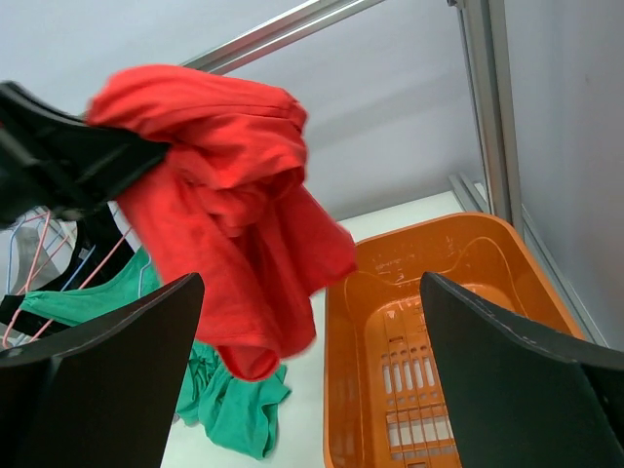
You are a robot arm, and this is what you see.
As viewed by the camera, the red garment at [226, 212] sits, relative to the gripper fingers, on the left.
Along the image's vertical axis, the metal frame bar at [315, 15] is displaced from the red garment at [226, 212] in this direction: up.
